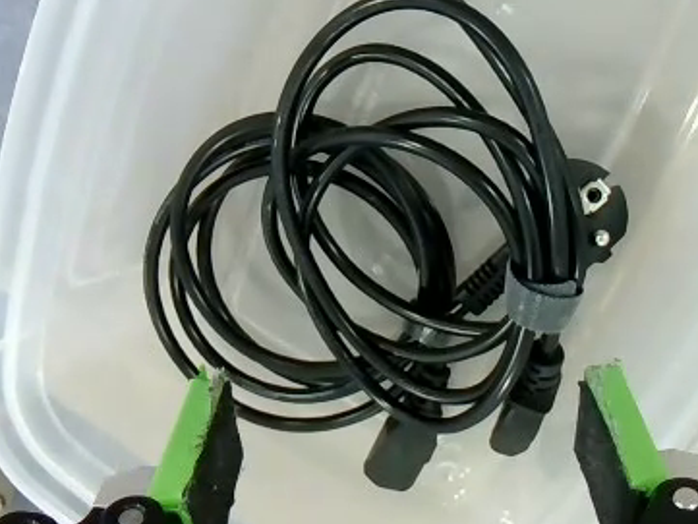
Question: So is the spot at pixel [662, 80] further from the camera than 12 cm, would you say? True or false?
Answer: true

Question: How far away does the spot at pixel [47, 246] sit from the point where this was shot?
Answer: 22.2 cm

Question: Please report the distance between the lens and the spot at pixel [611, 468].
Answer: 11.6 cm

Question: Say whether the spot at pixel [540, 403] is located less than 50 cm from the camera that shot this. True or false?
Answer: true

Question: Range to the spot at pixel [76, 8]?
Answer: 17.9 cm

